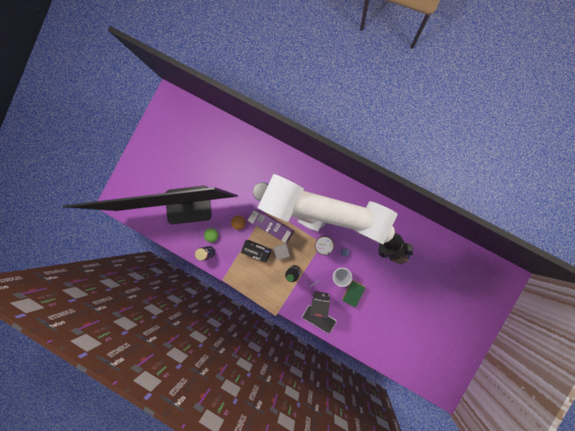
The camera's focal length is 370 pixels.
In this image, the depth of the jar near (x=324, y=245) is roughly 159 centimeters.
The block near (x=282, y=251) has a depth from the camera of 169 centimeters.
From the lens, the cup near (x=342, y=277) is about 172 centimeters away.
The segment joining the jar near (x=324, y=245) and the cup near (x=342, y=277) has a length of 23 centimeters.
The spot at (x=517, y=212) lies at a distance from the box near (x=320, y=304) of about 179 centimeters.
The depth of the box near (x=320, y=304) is 154 centimeters.
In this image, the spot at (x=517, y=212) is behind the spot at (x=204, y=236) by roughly 80 centimeters.
